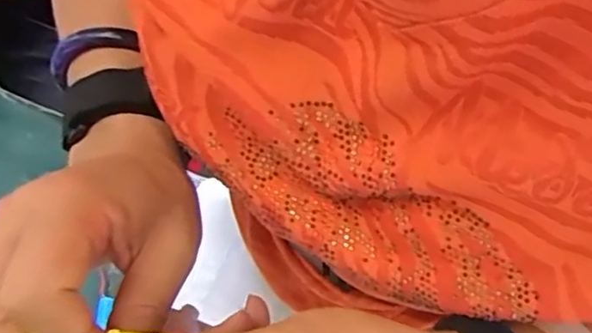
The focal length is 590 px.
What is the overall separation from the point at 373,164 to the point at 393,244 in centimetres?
3.8

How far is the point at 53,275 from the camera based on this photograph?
0.21 m

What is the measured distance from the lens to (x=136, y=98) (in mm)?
302

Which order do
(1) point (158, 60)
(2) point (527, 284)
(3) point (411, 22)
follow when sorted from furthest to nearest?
(1) point (158, 60), (2) point (527, 284), (3) point (411, 22)

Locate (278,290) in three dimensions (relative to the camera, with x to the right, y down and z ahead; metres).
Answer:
(-0.009, 0.083, 0.394)

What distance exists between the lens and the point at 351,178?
0.22 metres

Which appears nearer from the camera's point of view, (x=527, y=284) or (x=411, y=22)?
(x=411, y=22)

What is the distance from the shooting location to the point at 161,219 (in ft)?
0.84

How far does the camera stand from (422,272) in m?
0.23

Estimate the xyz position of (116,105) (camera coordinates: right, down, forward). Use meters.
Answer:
(-0.080, -0.027, 0.300)

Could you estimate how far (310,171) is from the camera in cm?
23.3

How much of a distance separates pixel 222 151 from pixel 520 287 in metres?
0.14

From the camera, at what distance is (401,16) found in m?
0.17

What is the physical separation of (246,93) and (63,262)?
8.4 centimetres

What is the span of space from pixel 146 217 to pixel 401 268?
0.339 ft

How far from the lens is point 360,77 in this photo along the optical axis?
20.9 centimetres

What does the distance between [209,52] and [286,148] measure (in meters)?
0.04

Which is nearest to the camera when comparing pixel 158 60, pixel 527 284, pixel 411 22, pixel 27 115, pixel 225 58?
pixel 411 22

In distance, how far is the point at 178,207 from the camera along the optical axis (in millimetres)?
264

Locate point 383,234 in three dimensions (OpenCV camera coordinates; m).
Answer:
(0.036, 0.028, 0.235)

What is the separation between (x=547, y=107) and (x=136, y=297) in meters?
0.17

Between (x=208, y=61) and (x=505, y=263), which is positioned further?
(x=208, y=61)
